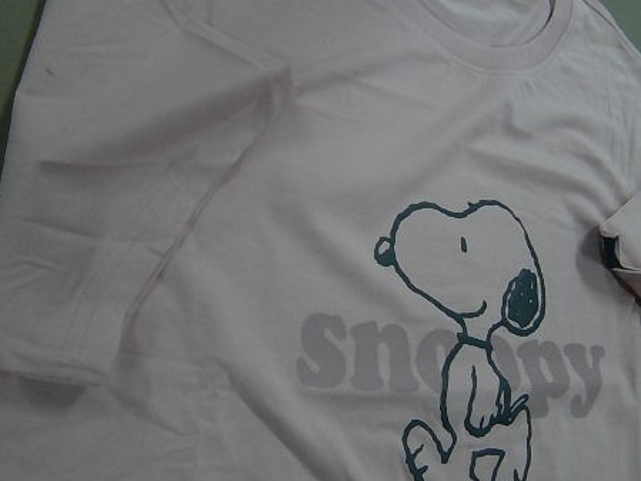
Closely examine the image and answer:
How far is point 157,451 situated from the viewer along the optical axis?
0.273m

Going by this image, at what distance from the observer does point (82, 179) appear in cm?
27.8

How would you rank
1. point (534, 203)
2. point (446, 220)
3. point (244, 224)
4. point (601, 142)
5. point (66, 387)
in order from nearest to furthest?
point (66, 387) < point (244, 224) < point (446, 220) < point (534, 203) < point (601, 142)

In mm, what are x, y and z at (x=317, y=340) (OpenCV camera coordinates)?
(-1, 48, 319)

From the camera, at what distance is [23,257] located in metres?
0.259

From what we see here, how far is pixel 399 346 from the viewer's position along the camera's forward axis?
34.0 cm

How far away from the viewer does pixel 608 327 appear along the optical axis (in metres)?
0.420

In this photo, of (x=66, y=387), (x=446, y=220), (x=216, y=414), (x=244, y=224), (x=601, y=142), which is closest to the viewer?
(x=66, y=387)

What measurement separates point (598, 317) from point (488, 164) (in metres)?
0.122

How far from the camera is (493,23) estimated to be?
0.424 metres

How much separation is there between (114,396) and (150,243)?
6.4 cm

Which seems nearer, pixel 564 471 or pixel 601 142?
pixel 564 471

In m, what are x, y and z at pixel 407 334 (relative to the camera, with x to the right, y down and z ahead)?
(0.045, 0.049, 0.344)

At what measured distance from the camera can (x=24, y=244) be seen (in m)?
0.261

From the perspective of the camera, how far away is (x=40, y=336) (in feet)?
0.827

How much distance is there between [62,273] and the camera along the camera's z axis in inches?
10.42

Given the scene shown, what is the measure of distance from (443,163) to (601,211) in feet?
0.441

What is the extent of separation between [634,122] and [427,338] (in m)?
0.257

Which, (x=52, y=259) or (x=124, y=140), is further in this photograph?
(x=124, y=140)

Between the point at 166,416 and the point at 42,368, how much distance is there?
5.4 centimetres

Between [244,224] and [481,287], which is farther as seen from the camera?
[481,287]

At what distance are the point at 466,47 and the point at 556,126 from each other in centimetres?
8.3

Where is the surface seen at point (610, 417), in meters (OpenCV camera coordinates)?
(0.177, 0.108, 0.404)
